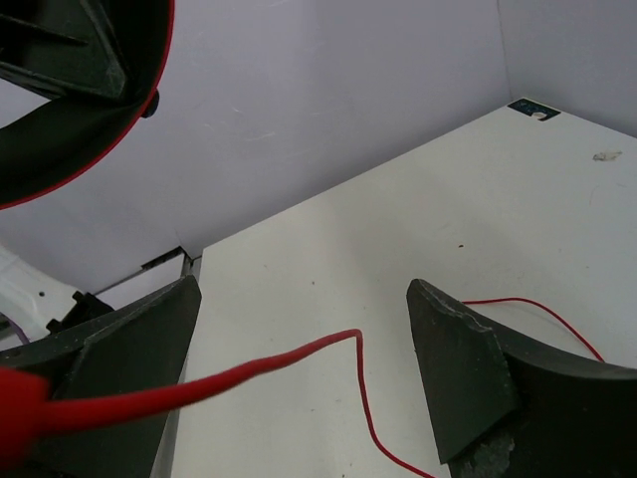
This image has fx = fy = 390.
At what distance from the camera does the surface at (261, 112) appear? Answer in cm. Answer in a sentence. -> Seen from the camera, the surface at (261, 112) lies at a depth of 70.9 centimeters.
Next, the distance between the surface at (318, 397) and the surface at (406, 219). Answer in cm. Answer in a sentence. -> In the real scene, the surface at (318, 397) and the surface at (406, 219) are separated by 30.4 centimeters, point to point.
Say the depth of the surface at (558, 102). Answer in cm. Answer in a sentence. -> The camera is separated from the surface at (558, 102) by 65.5 centimeters.
Determine the distance from the surface at (261, 112) to the surface at (168, 140). Answer in cm. Answer in a sentence. -> As the crow flies, the surface at (261, 112) to the surface at (168, 140) is 17.7 centimeters.
